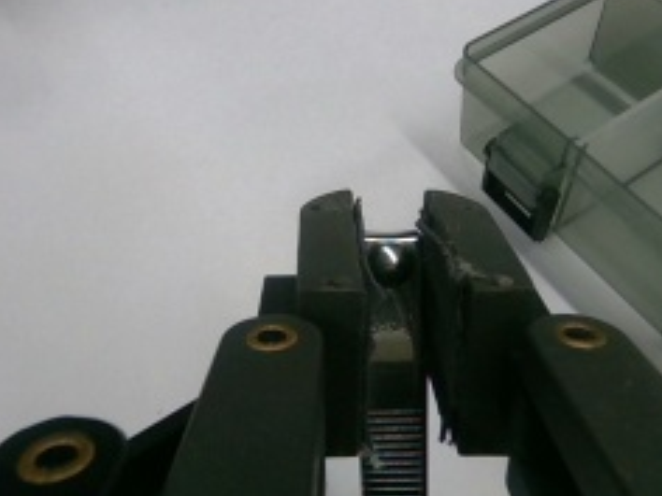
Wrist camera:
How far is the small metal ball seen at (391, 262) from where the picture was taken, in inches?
3.9

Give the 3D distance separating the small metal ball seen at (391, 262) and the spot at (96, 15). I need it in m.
0.245

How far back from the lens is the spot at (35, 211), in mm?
225

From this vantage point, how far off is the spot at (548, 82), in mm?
219

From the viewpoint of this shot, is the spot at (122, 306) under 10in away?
Yes.

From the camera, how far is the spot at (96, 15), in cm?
28.5

